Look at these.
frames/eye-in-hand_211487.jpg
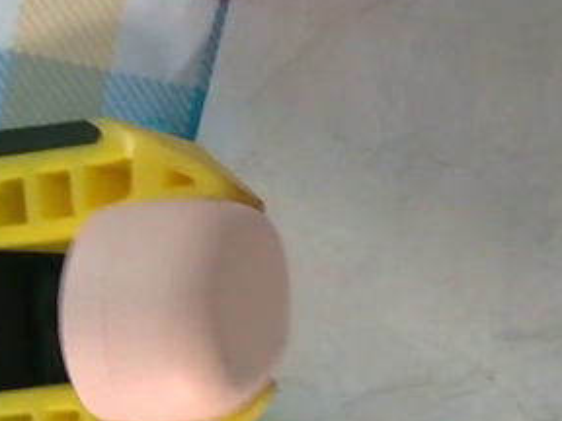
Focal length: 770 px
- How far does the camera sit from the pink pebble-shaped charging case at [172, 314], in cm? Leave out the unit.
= 12.6
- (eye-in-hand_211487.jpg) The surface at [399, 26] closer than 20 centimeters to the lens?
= No.
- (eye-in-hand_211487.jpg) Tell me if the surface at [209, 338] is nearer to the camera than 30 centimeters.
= Yes.
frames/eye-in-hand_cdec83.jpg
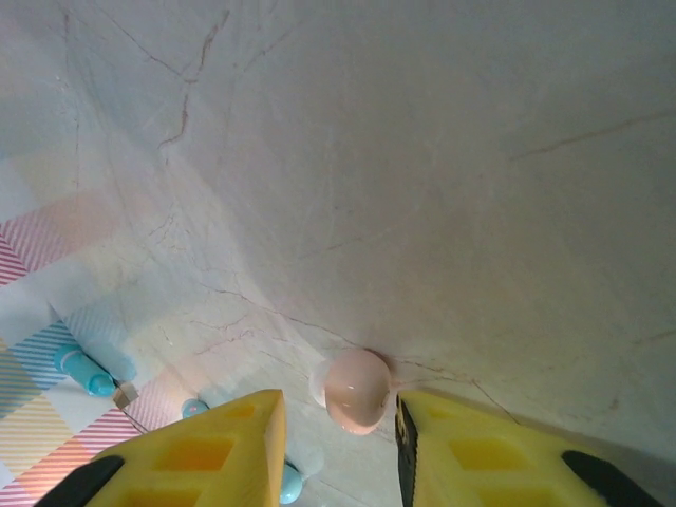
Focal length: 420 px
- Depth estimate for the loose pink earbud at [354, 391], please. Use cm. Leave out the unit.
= 9.2
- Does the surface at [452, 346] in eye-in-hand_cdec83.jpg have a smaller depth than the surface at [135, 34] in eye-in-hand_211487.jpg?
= Yes.
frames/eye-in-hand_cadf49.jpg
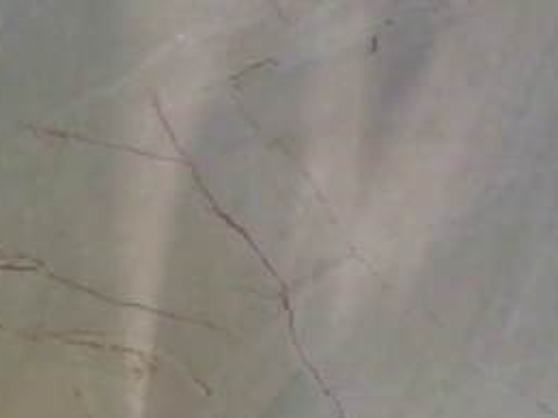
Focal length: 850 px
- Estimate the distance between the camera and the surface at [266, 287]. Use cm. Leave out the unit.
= 9.0
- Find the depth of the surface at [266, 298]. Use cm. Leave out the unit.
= 9.1
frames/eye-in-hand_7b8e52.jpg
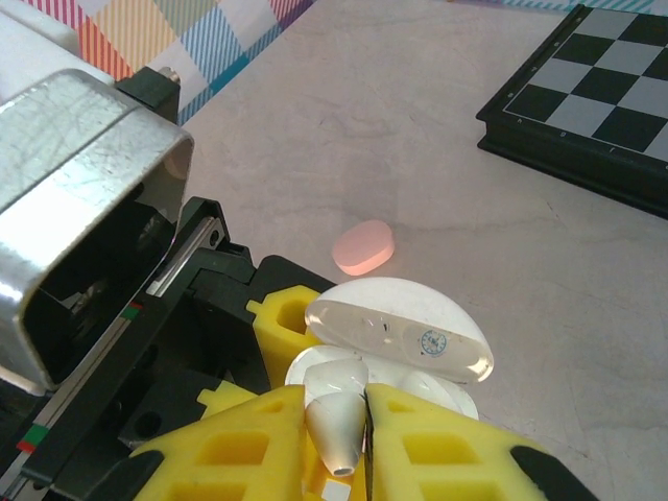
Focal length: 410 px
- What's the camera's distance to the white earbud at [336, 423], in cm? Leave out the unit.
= 8.2
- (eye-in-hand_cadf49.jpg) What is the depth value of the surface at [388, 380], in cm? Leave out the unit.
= 10.6
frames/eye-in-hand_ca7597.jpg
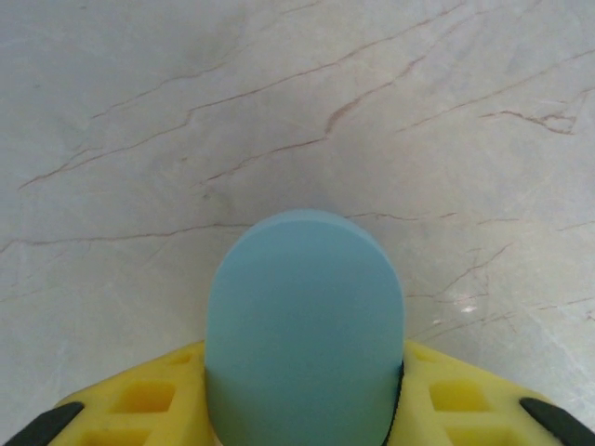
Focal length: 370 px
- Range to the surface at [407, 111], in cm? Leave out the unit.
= 8.8
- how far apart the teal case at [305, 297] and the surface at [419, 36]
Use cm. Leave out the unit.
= 6.6
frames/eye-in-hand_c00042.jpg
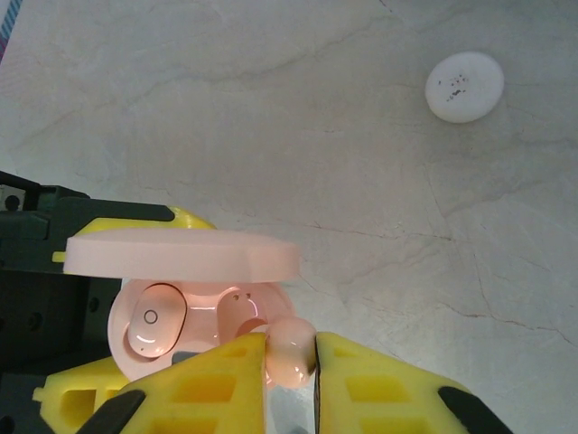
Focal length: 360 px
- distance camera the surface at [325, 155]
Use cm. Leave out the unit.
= 29.5
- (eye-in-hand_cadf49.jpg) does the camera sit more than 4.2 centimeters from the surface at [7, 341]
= Yes.
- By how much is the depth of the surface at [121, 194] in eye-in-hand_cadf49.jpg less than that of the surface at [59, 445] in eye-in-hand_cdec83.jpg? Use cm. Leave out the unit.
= 57.9
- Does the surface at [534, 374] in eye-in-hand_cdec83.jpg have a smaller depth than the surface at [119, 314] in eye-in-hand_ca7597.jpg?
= Yes.
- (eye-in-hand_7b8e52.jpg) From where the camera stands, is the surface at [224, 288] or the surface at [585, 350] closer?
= surface at [224, 288]
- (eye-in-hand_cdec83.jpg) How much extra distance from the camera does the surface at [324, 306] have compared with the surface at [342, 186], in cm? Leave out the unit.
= 2.5
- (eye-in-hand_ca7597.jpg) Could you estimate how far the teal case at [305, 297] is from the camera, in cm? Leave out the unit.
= 7.2
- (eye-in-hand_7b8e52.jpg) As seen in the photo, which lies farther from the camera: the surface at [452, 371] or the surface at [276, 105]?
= surface at [276, 105]
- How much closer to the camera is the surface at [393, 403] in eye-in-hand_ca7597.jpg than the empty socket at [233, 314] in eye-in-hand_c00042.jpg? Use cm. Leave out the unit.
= 4.6
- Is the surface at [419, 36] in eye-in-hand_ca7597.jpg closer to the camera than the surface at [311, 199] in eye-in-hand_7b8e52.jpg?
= Yes.
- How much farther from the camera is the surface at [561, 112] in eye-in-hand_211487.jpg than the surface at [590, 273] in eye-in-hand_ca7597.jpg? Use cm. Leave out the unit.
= 23.8
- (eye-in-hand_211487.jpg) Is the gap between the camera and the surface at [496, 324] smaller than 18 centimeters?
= No.
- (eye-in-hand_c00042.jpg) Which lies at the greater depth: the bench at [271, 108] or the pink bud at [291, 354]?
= bench
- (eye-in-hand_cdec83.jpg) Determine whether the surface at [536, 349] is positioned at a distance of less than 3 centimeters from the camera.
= No.
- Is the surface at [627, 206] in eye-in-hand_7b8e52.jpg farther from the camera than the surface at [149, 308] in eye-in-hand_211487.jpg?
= Yes.
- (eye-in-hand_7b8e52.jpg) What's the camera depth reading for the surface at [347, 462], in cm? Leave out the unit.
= 8.2
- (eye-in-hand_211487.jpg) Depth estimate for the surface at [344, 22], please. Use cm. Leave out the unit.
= 50.0
